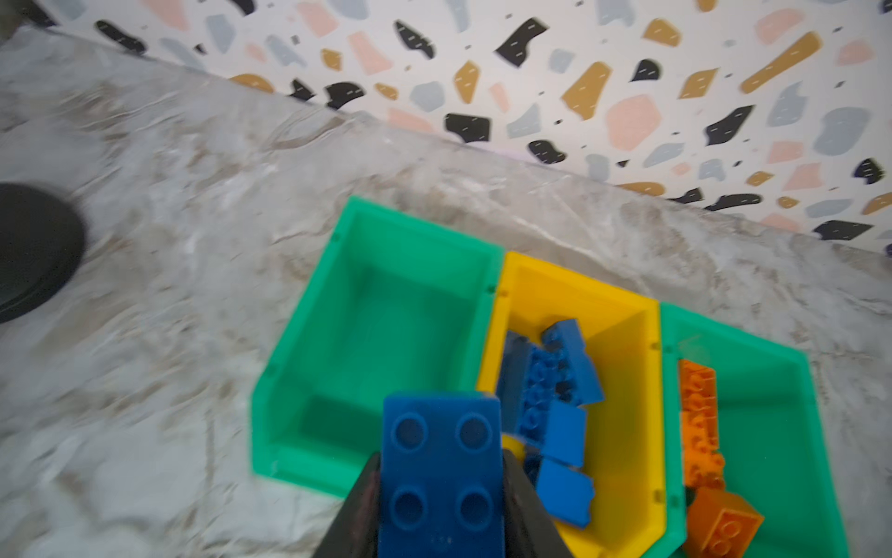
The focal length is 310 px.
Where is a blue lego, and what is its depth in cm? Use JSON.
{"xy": [441, 444], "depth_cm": 8.1}
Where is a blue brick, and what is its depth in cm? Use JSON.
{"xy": [565, 423], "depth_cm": 23.3}
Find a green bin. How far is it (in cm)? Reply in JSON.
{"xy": [388, 324], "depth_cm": 27.6}
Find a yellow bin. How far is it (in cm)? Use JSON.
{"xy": [543, 293], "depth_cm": 24.9}
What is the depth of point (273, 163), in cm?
32.0
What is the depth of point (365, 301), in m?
0.280
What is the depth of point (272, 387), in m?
0.174
